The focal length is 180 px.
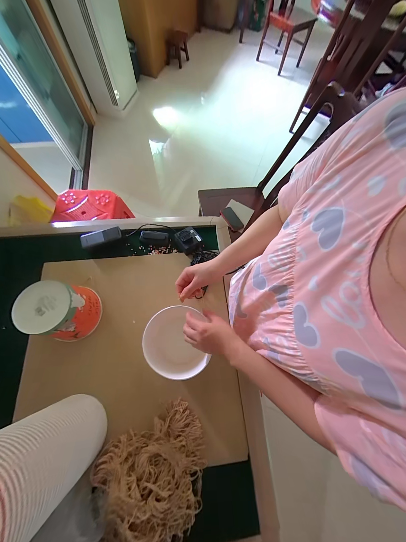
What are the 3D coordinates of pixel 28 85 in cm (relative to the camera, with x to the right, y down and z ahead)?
(-128.7, -136.8, 134.8)

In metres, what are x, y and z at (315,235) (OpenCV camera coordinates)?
(0.151, -0.047, 0.246)

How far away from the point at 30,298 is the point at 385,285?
0.668 m

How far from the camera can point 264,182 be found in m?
1.150

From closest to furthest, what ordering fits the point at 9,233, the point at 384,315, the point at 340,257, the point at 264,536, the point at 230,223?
1. the point at 384,315
2. the point at 340,257
3. the point at 264,536
4. the point at 9,233
5. the point at 230,223

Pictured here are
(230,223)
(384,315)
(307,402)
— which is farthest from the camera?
(230,223)

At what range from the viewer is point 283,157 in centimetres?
101.9

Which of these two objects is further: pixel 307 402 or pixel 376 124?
pixel 307 402

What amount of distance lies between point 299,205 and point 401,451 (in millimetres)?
302

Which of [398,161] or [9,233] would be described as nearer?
[398,161]

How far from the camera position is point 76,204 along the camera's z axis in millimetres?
917

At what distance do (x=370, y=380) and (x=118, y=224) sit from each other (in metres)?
0.738

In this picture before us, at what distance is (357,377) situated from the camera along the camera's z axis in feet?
0.633

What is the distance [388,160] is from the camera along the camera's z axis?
0.182 metres

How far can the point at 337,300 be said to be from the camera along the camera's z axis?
21.3 cm

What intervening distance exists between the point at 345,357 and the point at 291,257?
0.140 meters

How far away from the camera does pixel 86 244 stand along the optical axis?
0.606 meters

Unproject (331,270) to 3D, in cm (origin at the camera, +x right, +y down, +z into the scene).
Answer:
(15.6, -0.1, 22.2)

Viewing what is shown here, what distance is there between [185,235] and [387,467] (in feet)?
1.972

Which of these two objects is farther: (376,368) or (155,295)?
(155,295)

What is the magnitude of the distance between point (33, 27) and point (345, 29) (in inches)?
99.71

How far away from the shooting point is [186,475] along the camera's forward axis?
1.398 ft

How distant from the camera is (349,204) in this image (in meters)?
0.211
